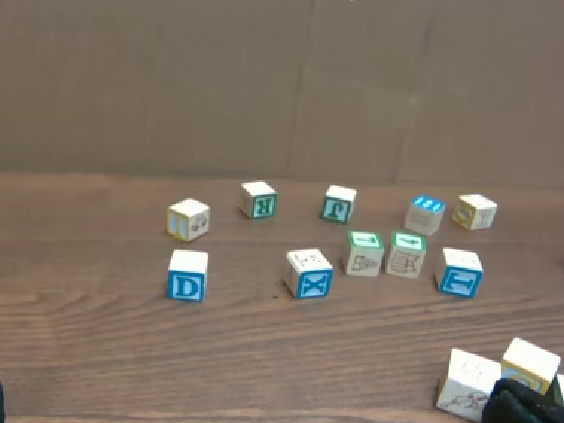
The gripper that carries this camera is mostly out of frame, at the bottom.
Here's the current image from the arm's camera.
how much to nudge the hand left or right for the tan-and-white letter cube at column 529, row 362 -> 20.0 centimeters right
How far back from the lens is the tan-and-white letter cube at column 529, row 362? -> 31.4 centimeters
